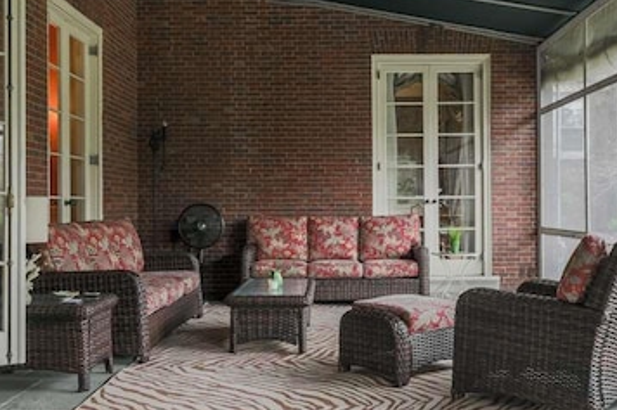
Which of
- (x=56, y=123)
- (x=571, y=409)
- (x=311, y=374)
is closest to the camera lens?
(x=571, y=409)

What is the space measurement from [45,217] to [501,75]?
5.45 meters

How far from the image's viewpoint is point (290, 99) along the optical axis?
8044 millimetres

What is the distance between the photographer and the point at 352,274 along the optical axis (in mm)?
7100

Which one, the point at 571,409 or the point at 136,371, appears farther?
the point at 136,371

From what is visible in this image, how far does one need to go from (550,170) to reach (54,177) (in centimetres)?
493

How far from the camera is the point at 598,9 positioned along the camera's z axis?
6.26m

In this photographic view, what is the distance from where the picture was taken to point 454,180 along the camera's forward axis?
817 cm

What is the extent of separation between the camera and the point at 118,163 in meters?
7.47

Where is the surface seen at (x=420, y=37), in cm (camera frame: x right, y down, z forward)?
(121, -183, 803)

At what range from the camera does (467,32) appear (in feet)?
26.2

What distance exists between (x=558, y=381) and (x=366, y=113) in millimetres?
4913

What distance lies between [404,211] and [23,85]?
495 centimetres

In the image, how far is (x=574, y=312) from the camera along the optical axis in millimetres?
3479

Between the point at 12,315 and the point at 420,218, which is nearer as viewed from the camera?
the point at 12,315

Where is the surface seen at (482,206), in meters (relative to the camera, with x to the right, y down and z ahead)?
(1.89, 0.01, 8.13)

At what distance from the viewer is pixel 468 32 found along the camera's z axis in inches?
314

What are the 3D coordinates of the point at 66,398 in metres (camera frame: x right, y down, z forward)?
(-1.27, 1.02, 3.93)

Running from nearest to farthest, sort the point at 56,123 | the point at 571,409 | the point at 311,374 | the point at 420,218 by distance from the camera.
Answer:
1. the point at 571,409
2. the point at 311,374
3. the point at 56,123
4. the point at 420,218

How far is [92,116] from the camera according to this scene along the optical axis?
270 inches

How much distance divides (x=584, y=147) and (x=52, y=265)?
4659mm

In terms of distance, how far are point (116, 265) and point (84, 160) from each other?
153 cm

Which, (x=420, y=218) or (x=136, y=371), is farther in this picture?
(x=420, y=218)
